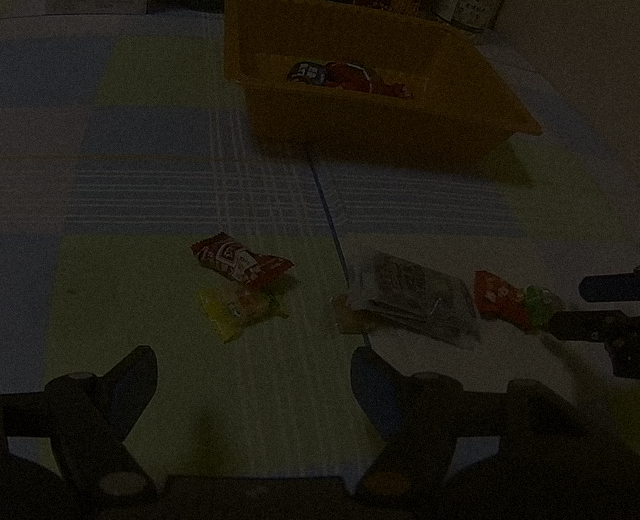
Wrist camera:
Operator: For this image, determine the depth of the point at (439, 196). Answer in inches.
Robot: It's roughly 14.0 inches from the lens.
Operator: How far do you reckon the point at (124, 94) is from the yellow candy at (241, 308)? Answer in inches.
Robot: 9.4 inches
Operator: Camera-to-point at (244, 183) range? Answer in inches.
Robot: The camera is 12.4 inches from the point at (244, 183).
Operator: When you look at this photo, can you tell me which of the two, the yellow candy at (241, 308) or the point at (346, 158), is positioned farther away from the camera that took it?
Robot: It's the point at (346, 158).
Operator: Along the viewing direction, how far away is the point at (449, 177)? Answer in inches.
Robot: Estimated at 14.9 inches.
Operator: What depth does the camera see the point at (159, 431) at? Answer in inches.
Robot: About 7.5 inches.
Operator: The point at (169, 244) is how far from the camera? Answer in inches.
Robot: Close to 10.3 inches.
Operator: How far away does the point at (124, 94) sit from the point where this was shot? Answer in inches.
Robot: Somewhere near 13.7 inches.
